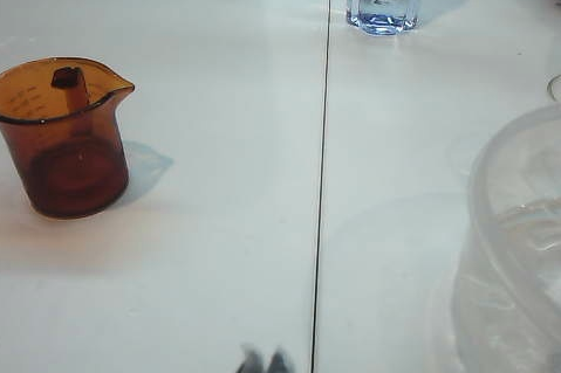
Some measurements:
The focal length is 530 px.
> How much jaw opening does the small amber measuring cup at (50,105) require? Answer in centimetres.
6.5cm
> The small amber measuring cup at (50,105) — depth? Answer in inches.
10.6in
